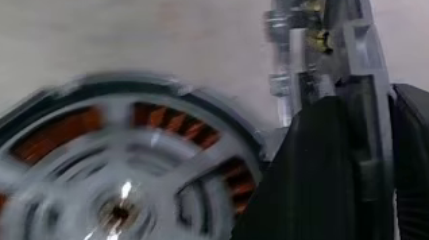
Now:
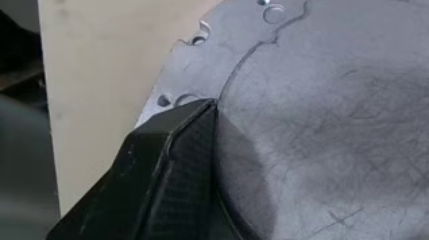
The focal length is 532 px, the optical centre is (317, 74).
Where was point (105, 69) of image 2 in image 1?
out of view
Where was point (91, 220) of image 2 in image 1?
on the gripper
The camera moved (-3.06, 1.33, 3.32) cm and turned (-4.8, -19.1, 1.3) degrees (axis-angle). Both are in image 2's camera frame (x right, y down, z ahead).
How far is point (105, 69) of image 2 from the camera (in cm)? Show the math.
Same point in image 1: out of view, so can't triangulate
Estimated depth ≈ 15.9 cm
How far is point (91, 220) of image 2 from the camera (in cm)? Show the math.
Same point in image 1: it moves with the camera, so can't triangulate
Estimated depth ≈ 6.5 cm
